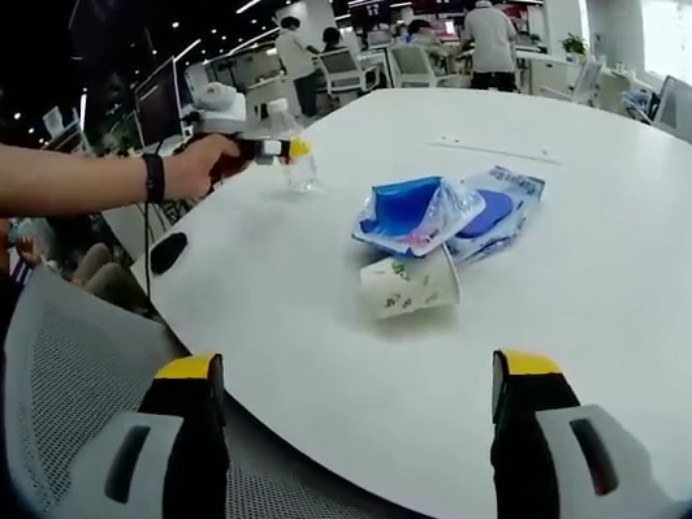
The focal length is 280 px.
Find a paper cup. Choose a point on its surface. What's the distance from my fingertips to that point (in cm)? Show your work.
Where the fingertips would meet: at (378, 352), depth ≈ 12.8 cm
Paper cup: at (409, 282), depth ≈ 22.7 cm
Ahead = object depth - fingertip depth = 22.7 - 12.8 = 9.9 cm
Right of the fingertips ≈ 3.3 cm
Down from the fingertips ≈ -1.9 cm
Total distance = sqrt(ahead^2 + right^2 + down^2) = sqrt(9.9^2 + 3.3^2 + (-1.9)^2) = 10.6 cm
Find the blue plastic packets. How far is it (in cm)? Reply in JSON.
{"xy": [449, 212], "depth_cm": 22.3}
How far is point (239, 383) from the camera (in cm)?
23.4
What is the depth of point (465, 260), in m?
0.29
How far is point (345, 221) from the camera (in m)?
0.40
